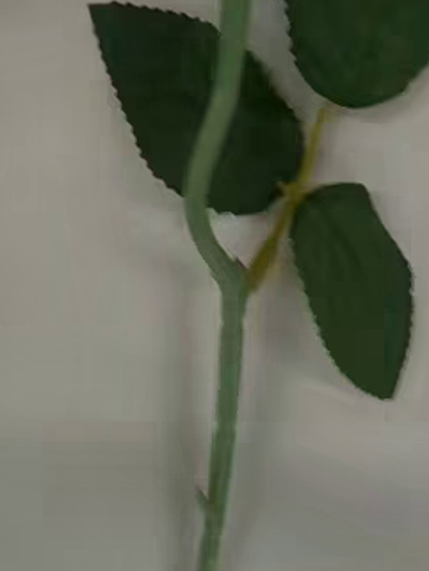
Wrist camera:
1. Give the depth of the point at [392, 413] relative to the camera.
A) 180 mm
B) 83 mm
A
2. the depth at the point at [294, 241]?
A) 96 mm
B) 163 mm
B
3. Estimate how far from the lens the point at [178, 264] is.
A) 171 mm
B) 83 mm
A
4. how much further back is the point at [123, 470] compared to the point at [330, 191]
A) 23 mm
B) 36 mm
B
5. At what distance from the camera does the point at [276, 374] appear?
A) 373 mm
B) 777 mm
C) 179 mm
C
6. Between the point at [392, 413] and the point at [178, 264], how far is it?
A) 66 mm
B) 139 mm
A
